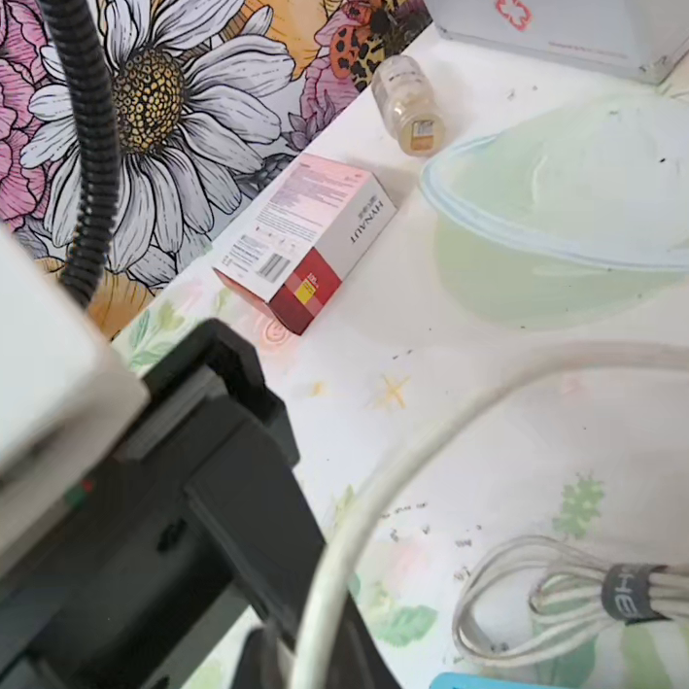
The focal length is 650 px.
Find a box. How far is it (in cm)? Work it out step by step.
Location: (324, 212)
Edge pixels: (252, 302), (351, 167)
Apparent span = √((351 − 252)² + (302 − 167)²) = 167 px
True span ≈ 13.2 cm
Distance from the camera = focal length × true span ÷ apparent span = 650 × 13.2 ÷ 167 = 51.4 cm
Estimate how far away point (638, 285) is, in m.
0.386
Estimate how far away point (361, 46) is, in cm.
73.8
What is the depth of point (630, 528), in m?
0.317
